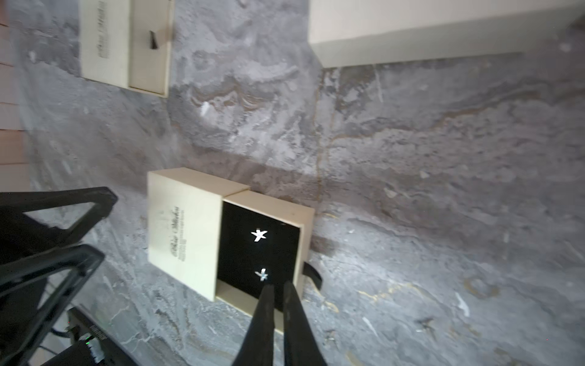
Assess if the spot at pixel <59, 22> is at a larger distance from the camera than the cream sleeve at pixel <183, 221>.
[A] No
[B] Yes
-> B
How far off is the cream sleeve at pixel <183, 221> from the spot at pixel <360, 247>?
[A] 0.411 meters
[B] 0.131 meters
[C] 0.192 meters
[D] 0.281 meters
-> B
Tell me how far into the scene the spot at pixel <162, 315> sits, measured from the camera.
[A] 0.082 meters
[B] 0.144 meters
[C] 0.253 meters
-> C
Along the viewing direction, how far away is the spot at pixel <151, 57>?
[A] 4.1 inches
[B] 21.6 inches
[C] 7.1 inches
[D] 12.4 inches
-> C
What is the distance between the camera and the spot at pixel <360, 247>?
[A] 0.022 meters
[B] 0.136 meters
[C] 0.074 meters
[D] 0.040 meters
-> B
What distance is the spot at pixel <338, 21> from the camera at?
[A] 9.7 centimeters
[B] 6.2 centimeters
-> A
